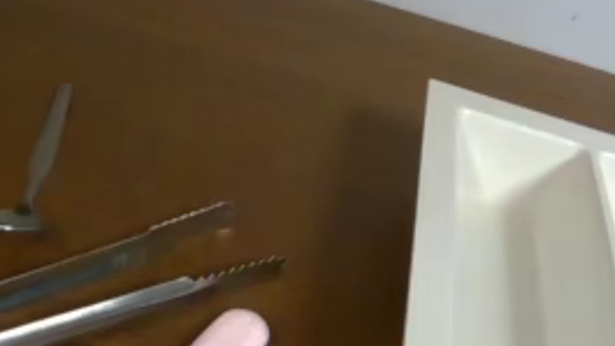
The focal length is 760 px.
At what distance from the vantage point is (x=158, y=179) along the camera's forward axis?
37.3cm

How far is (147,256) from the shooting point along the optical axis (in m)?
0.329

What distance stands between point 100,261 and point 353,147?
0.170 m

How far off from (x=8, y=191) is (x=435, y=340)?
0.206 metres

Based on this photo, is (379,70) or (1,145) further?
(379,70)

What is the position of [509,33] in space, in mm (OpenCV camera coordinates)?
(161, -110, 603)

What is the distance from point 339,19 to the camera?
1.856 ft

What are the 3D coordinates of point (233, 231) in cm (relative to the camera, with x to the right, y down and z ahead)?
(-3.4, 2.8, 35.5)

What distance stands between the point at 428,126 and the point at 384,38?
205mm

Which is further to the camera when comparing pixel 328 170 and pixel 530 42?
pixel 530 42

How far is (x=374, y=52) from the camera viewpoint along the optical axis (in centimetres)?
53.4

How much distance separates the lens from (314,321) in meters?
0.320

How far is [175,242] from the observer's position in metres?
0.341

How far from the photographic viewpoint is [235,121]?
42.9 cm

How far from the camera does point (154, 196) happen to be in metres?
0.363

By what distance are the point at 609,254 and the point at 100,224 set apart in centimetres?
22.3

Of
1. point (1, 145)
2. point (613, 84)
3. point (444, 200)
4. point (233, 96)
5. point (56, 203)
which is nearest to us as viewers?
point (444, 200)

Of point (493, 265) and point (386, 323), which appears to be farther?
point (493, 265)

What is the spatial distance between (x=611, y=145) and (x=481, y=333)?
0.450ft

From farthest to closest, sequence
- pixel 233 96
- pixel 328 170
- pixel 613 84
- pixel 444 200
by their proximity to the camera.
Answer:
pixel 613 84, pixel 233 96, pixel 328 170, pixel 444 200

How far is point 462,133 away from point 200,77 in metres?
0.162

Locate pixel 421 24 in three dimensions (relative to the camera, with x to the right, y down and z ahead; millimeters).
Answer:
(89, -114, 592)

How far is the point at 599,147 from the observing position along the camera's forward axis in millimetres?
395
